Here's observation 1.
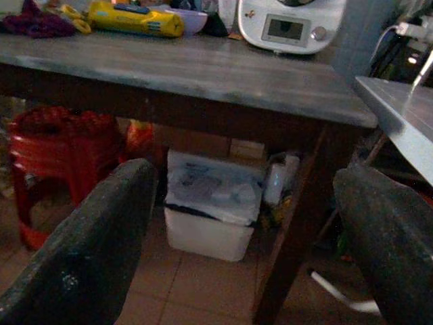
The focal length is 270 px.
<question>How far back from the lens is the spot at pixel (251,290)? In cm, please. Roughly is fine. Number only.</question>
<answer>92</answer>
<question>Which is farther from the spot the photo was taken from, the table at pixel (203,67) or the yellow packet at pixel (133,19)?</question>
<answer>yellow packet</answer>
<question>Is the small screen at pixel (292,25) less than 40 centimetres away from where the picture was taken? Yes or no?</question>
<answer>No.</answer>
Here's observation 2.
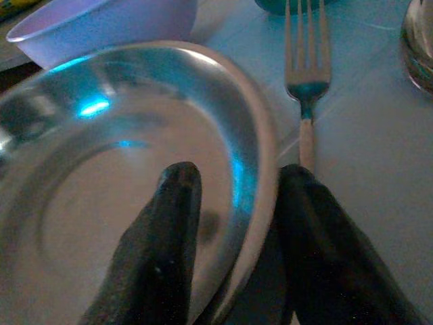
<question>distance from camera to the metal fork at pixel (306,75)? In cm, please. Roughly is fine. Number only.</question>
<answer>14</answer>
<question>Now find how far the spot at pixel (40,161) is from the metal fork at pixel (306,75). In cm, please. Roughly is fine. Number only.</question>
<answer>16</answer>
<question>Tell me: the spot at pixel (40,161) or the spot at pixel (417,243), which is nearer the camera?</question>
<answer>spot at pixel (417,243)</answer>
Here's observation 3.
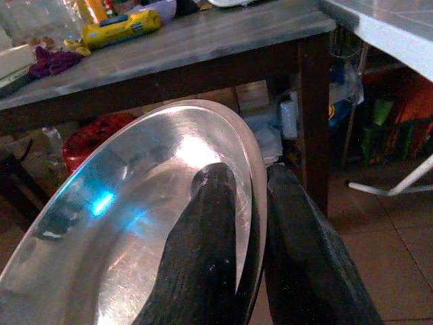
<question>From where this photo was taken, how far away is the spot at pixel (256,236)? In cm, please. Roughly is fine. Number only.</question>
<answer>8</answer>
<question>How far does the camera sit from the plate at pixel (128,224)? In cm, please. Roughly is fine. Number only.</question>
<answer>18</answer>
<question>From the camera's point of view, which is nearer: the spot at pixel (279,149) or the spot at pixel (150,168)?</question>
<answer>spot at pixel (150,168)</answer>
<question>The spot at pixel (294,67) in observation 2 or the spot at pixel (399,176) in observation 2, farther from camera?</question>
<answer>spot at pixel (294,67) in observation 2</answer>
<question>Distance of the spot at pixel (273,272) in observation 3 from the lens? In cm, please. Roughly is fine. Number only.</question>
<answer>7</answer>
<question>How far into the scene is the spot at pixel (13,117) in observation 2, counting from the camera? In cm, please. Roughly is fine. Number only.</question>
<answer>17</answer>
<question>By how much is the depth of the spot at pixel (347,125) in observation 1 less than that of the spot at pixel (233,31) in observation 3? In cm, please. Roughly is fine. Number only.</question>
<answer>19</answer>
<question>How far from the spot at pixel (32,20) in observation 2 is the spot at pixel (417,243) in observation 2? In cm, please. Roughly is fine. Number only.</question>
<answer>27</answer>
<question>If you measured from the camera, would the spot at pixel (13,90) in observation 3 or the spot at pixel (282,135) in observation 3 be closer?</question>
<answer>spot at pixel (13,90) in observation 3</answer>
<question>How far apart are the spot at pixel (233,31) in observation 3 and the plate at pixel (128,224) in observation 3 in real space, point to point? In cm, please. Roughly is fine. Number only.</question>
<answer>59</answer>
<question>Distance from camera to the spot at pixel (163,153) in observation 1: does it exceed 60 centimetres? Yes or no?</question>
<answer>Yes.</answer>
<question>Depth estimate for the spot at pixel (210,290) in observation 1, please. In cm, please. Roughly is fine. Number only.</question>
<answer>91</answer>
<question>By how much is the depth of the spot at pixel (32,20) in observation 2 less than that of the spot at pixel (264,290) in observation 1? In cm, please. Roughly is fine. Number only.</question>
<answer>52</answer>
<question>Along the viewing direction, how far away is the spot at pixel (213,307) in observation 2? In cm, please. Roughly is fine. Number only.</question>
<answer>7</answer>
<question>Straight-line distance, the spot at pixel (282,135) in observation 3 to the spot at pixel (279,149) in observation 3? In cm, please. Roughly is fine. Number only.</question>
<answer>12</answer>
